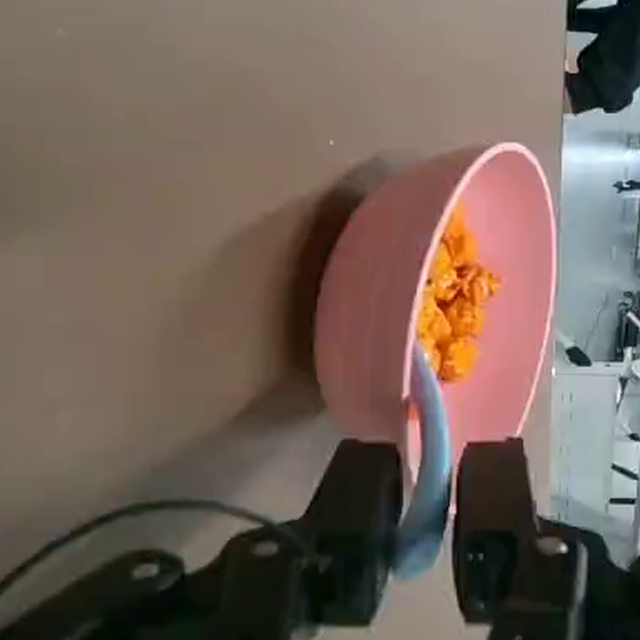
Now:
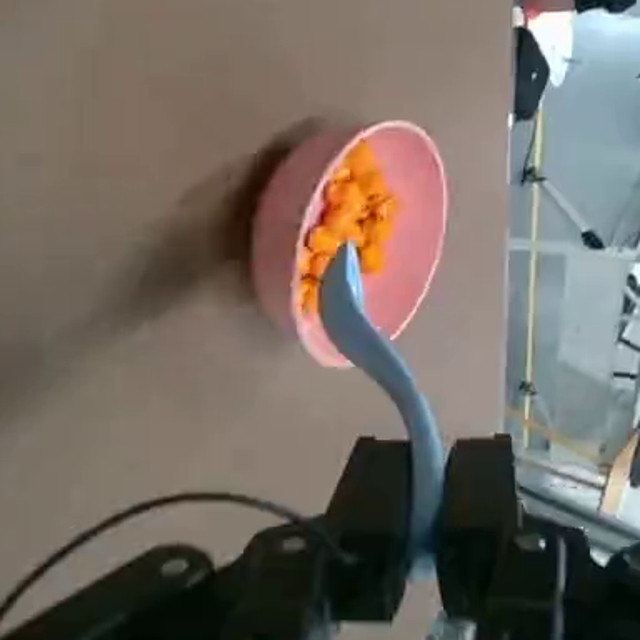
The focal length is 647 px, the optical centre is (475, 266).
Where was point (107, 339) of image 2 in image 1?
[91, 500]
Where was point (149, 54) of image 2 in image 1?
[189, 12]
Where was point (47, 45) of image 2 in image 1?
out of view
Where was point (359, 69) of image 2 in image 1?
[434, 105]
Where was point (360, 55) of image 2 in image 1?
[437, 88]
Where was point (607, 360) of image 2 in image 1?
[603, 485]
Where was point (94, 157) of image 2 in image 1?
[91, 165]
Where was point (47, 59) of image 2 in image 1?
out of view
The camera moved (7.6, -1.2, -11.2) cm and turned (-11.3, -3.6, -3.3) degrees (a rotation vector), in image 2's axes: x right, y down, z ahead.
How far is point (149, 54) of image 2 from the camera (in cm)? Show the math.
Same point in image 1: (189, 12)
Lens distortion: small
Corrected for the turn = (189, 12) rotated by (11.3, 3.6, 3.3) degrees = (229, -157)
Disparity in y = -157 − 54 = -211 px
Pixels from centre = -157 − 266 = -423 px
Depth = (focal length × move down − pixels from centre × move ahead) / disparity = (647 × (-1.2) − (-423) × (-11.2)) / (-211) = (-776.4 − 4737.6) / (-211) = -5514 / (-211) = 26.1 cm
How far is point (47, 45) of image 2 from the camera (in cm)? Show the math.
Same point in image 1: out of view, so can't triangulate
Depth by eye ≈ 22.6 cm
